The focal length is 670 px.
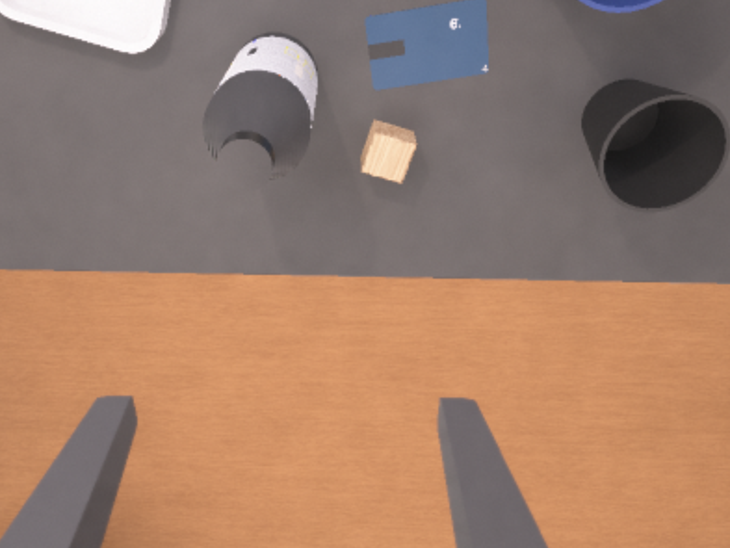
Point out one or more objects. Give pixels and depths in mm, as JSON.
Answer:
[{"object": "cube", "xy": [387, 151], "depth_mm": 502}, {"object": "card", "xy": [428, 43], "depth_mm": 493}, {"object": "bottle", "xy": [262, 112], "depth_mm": 368}, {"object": "cup", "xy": [654, 143], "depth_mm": 522}]

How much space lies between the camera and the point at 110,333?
165.3cm

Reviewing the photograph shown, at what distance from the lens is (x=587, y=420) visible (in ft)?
5.996

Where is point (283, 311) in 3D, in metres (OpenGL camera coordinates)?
(-0.201, -0.090, -1.629)

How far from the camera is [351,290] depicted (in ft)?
5.257

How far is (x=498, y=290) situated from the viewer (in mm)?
1611

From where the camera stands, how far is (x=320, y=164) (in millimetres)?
540

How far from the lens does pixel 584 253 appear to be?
1.933ft

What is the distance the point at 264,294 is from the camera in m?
1.603

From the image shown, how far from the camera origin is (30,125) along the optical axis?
1.692 feet
